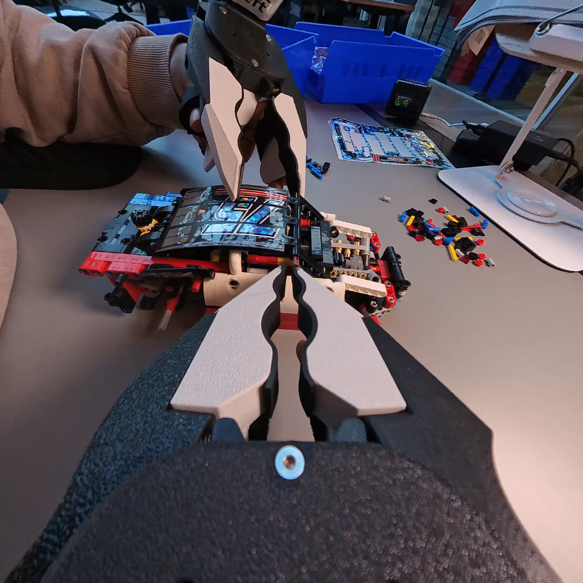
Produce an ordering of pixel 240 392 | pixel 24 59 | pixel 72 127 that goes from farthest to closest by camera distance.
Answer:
pixel 72 127 → pixel 24 59 → pixel 240 392

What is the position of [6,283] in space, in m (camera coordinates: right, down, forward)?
(-0.229, -0.006, 0.197)

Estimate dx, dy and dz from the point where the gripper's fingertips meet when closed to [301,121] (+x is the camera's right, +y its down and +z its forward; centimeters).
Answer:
(0.9, -13.8, 6.7)

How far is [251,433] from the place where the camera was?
15.1cm

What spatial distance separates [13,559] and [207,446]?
154 mm

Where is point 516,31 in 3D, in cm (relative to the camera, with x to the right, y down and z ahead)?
(25.4, -29.3, 27.5)

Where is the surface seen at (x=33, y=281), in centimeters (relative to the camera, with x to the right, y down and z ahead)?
(-21.4, -0.9, 20.3)

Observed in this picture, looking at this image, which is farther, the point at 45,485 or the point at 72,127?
the point at 72,127

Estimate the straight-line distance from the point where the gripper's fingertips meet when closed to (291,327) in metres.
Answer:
0.055

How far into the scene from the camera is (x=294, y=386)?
6.73 inches

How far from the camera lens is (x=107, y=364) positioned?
6.63 inches

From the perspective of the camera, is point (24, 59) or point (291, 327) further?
point (24, 59)

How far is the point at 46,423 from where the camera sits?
145 millimetres

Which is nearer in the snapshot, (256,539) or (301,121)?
(256,539)

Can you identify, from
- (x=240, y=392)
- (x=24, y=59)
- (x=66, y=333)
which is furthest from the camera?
(x=24, y=59)

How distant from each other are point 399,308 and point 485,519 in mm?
189

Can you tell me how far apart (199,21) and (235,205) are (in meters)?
0.137

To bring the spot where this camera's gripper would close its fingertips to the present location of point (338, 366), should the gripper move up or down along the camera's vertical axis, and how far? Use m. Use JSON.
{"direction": "down", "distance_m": 0.037}

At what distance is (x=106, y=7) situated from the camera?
10.638ft

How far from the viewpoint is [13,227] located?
23.2cm

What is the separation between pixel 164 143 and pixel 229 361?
0.420m

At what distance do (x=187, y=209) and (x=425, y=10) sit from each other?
6.095m

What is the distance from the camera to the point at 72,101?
0.846 ft

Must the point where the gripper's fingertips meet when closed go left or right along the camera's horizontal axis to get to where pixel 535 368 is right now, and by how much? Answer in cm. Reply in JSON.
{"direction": "right", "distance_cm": 19.7}

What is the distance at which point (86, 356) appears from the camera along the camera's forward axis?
0.558 feet

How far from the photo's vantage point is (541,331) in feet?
0.723

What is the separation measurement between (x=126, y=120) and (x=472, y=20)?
455mm
